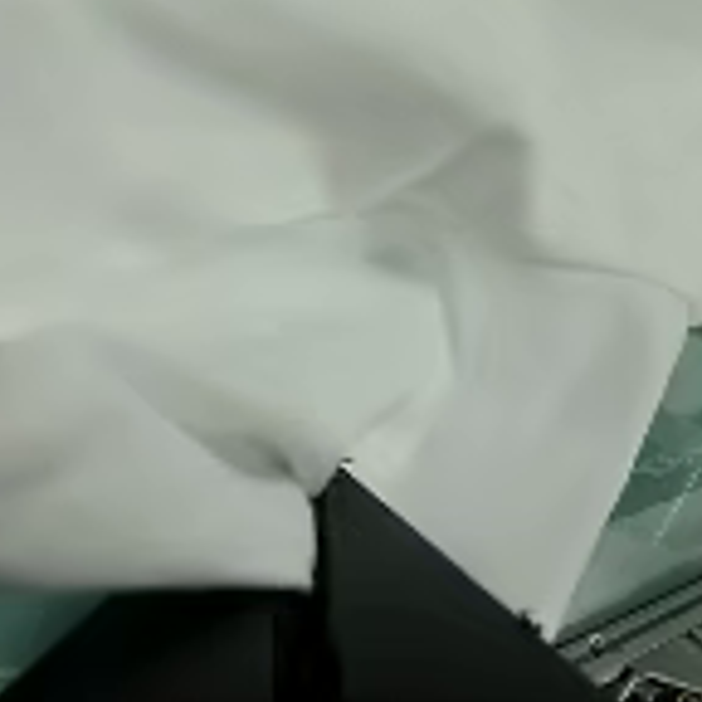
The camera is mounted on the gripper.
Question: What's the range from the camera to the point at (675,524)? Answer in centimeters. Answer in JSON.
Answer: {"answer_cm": 37.9}

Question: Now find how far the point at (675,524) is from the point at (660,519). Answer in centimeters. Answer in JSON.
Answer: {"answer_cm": 1.4}

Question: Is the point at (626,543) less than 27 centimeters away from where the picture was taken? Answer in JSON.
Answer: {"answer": false}

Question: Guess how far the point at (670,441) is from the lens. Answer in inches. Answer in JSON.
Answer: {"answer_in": 13.3}

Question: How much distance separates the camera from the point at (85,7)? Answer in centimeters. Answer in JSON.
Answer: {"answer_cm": 14.4}

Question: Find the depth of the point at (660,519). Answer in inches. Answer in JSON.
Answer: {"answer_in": 14.5}

